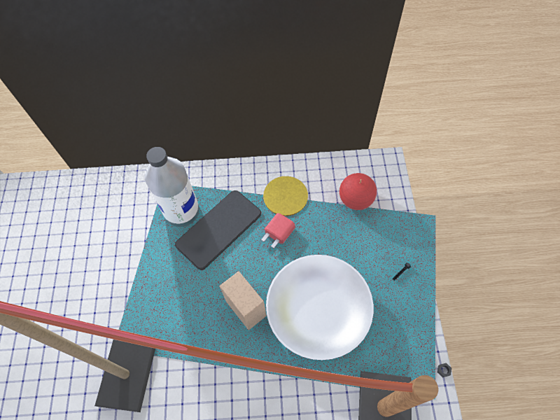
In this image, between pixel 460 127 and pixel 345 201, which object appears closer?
pixel 345 201

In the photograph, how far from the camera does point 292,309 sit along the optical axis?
809 millimetres

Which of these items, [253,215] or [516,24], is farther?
[516,24]

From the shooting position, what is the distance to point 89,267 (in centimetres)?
85.9

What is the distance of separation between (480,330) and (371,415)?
87.6 centimetres

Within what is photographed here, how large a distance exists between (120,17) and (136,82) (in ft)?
0.576

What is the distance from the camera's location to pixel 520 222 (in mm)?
1614

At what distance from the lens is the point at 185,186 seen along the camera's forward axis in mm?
797

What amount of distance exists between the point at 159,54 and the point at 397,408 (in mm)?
806

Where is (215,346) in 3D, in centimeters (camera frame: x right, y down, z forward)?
(-10.7, 22.9, 78.7)

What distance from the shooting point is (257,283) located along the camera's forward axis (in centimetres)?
83.6

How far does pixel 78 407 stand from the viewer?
29.53 inches

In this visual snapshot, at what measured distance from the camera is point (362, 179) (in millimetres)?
855

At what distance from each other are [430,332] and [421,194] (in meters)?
0.954

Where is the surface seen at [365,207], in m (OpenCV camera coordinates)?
(0.156, -0.004, 0.866)

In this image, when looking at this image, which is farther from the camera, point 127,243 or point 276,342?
point 127,243

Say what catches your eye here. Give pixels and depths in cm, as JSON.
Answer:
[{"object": "bottle", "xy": [171, 188], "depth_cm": 77.1}, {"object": "nut", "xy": [446, 367], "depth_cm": 75.9}]

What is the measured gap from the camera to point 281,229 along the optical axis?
856mm
